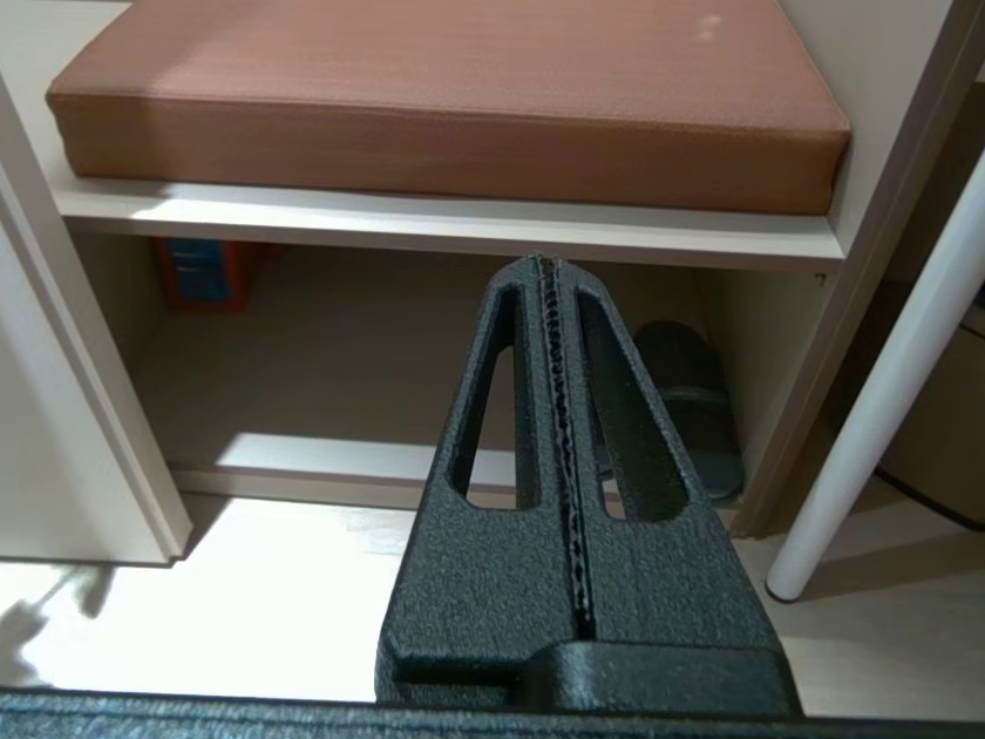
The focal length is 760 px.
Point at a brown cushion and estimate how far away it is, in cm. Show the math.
Location: (542, 72)
Edge pixels: (85, 48), (826, 87)
Span in the image = √((826 - 85)² + (87 - 48)²) = 742 px
Physical span ≈ 65.7 cm
Distance from the camera = focal length · physical span / span in the image = 760 · 65.7 / 742 = 67.3 cm
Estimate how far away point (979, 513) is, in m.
0.886
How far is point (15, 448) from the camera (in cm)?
72.1
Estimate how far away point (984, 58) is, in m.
0.495
